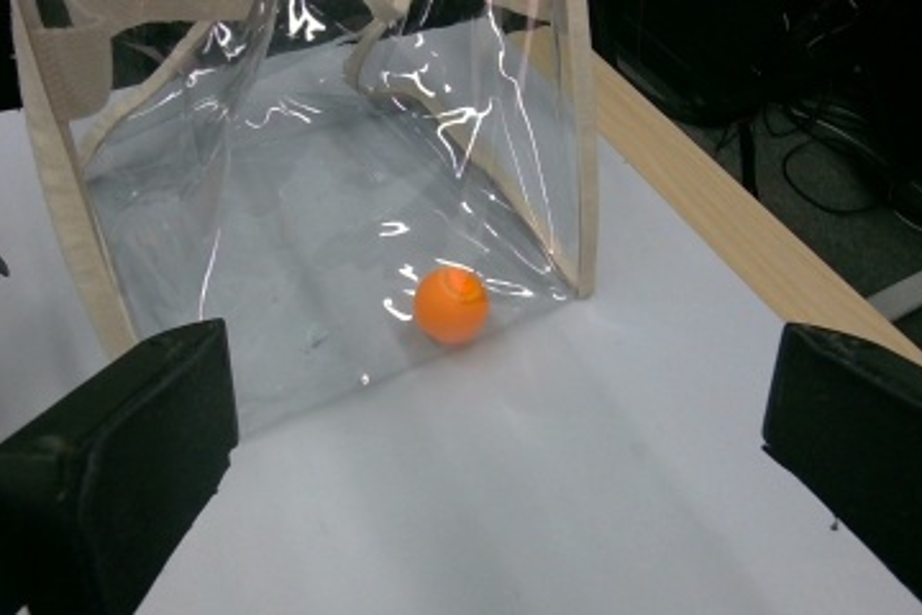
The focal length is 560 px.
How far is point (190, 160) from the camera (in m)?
0.36
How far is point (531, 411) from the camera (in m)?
0.29
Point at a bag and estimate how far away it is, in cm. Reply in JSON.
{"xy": [300, 149], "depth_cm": 38.0}
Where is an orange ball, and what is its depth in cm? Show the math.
Position in the image: (452, 293)
Opposite edges: (452, 267), (452, 342)
Size in pixels = 342 - 267 = 75 px
Actual size: about 3.9 cm
Depth = focal length * actual size / size in pixels = 560 * 3.9 / 75 = 29.1 cm
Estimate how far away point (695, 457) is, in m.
0.29
